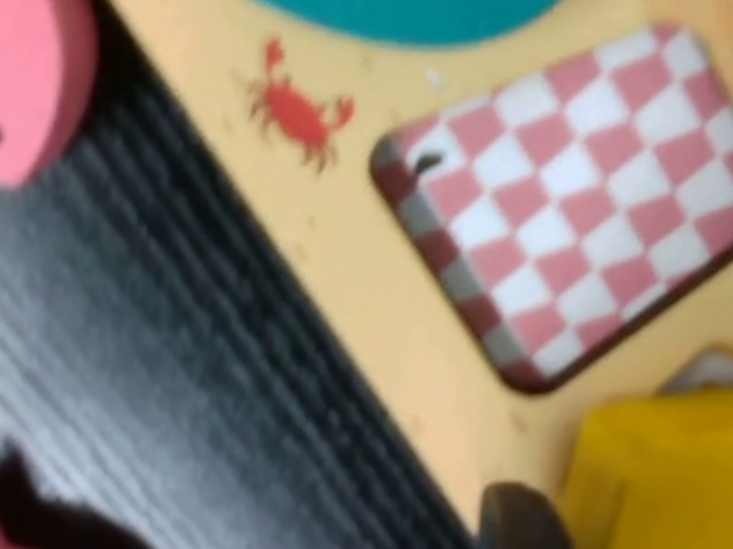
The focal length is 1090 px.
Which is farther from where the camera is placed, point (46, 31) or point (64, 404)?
point (64, 404)

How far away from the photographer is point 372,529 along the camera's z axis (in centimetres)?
13.8

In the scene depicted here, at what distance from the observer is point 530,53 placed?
4.29 inches

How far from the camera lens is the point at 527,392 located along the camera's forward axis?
0.125m

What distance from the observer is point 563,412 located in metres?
0.124

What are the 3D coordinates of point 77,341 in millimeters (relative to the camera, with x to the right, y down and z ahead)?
(-35, 8, 132)

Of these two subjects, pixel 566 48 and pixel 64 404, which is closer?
pixel 566 48

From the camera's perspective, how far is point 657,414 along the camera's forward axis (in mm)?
116

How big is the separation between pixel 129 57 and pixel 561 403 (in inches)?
2.40

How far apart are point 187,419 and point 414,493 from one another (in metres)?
0.029

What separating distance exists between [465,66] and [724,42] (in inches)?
0.95

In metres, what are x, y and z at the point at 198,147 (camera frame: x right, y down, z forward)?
(-0.019, -0.014, 0.122)

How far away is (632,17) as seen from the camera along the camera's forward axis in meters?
0.107

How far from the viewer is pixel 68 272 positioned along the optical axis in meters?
0.129

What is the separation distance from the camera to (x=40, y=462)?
13.8 cm

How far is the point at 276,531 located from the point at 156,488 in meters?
0.016

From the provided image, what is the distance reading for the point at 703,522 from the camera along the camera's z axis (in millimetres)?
112

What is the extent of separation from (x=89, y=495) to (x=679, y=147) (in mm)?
83

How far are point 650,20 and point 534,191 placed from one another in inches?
0.81

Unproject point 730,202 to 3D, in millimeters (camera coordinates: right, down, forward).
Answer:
(37, -7, 115)
